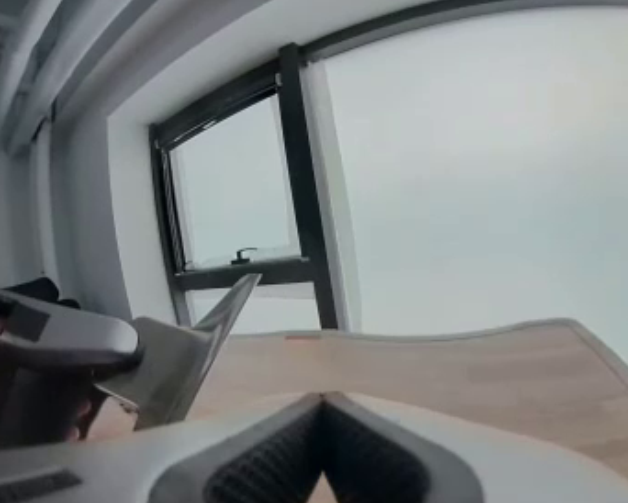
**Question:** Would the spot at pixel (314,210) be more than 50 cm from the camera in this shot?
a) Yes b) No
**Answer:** a) Yes

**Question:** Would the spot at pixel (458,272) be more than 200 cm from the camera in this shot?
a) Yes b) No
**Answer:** b) No

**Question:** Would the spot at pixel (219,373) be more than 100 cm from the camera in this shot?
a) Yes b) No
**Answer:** b) No

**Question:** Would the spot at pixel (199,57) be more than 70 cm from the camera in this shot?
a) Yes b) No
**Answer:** a) Yes

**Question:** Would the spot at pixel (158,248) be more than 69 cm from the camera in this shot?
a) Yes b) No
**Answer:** a) Yes

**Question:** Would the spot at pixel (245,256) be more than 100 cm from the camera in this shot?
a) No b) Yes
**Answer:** b) Yes

